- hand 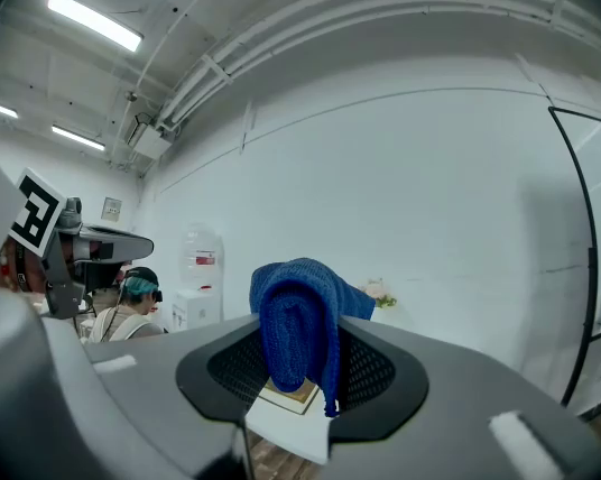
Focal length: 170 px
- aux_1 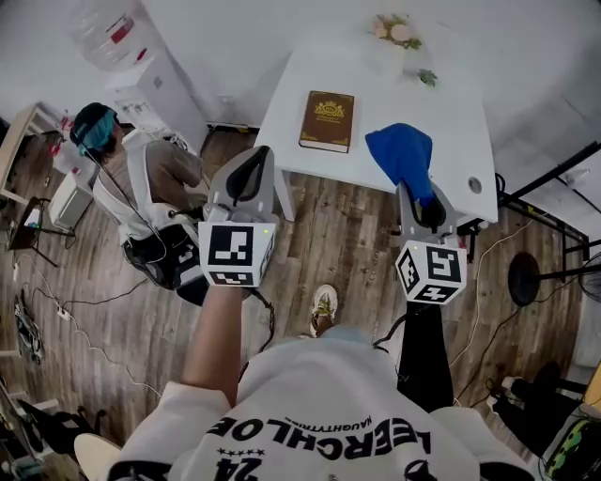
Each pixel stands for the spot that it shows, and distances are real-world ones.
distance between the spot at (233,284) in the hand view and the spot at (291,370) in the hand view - 122.5 cm
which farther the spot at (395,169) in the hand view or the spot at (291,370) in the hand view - the spot at (395,169) in the hand view
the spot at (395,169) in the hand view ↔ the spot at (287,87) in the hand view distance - 137.1 cm
